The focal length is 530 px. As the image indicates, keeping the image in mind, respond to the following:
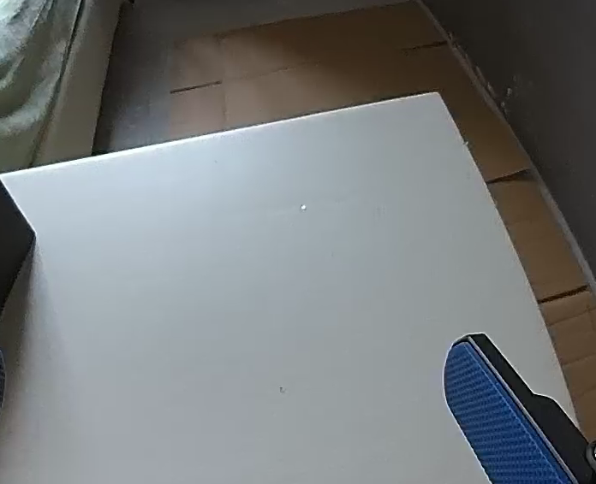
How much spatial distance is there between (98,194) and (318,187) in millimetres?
156

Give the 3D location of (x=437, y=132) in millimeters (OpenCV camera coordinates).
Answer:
(97, -73, 349)

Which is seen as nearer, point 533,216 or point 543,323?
point 543,323

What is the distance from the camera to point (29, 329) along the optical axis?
290 mm

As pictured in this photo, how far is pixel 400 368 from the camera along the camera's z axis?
0.256 m

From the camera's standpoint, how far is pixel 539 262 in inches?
30.74

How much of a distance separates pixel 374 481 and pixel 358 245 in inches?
5.28

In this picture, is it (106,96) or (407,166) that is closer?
(407,166)

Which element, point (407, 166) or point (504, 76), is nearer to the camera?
point (407, 166)

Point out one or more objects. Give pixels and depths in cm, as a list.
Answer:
- bare table (258, 330): 27.9 cm

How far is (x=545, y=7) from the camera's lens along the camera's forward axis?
71.4 centimetres

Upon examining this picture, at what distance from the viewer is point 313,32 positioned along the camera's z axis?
4.082ft

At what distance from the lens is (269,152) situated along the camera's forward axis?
360mm

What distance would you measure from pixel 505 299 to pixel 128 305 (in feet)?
0.695

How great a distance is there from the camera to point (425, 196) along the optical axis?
12.55 inches

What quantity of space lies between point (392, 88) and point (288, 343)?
90.7 centimetres

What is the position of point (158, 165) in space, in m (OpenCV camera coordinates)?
(-0.099, -0.055, 0.366)

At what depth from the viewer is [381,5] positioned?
4.232 feet
